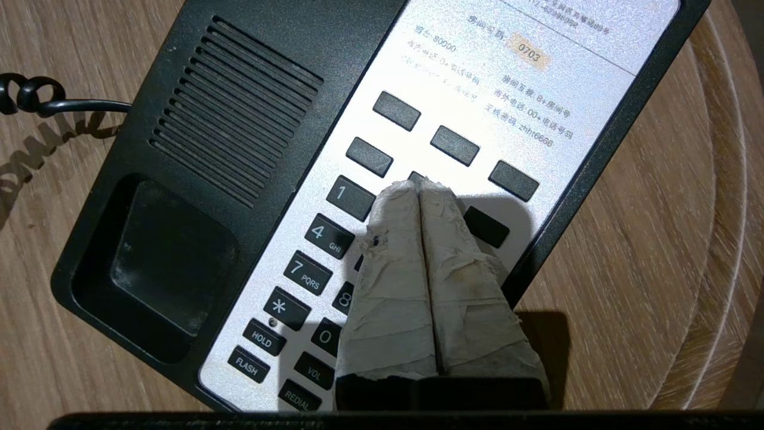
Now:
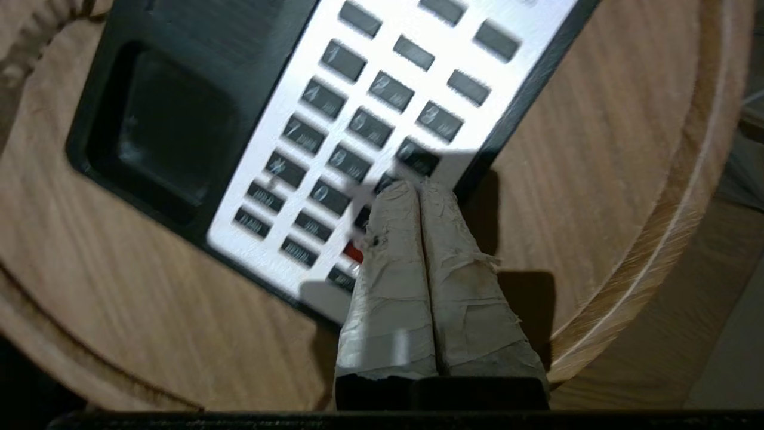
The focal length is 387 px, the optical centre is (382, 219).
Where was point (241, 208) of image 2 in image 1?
[237, 348]
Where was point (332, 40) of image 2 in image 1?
[339, 177]
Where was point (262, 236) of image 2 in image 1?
[258, 381]
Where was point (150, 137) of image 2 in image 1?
[143, 265]
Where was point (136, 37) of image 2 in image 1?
[137, 169]
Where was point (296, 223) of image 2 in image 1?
[296, 368]
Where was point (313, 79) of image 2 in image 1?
[318, 216]
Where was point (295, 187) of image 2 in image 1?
[296, 329]
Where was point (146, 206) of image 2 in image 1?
[133, 341]
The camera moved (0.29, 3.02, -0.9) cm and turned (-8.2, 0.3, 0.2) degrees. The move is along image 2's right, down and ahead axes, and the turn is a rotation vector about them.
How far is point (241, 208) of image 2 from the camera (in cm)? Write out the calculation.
In image 1: (237, 348)
Lens distortion: small
Without the rotation = (237, 348) rotated by (8.2, -0.3, -0.2) degrees = (240, 290)
Parallax in y = 290 - 208 = 82 px
Pixels from centre = 290 - 219 = 71 px
Depth = (focal length · move down - pixels from centre · move ahead) / parallax = (387 · 3.02 - 71 · (-0.9)) / 82 = (1168.74 - (-63.9)) / 82 = 1232.64 / 82 = 15.0 cm
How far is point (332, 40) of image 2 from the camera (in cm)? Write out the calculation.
In image 1: (339, 177)
Lens distortion: small
Without the rotation = (339, 177) rotated by (8.2, -0.3, -0.2) degrees = (336, 120)
Parallax in y = 120 - 40 = 80 px
Pixels from centre = 120 - 219 = -99 px
Depth = (focal length · move down - pixels from centre · move ahead) / parallax = (387 · 3.02 - (-99) · (-0.9)) / 80 = (1168.74 - 89.1) / 80 = 1079.64 / 80 = 13.5 cm
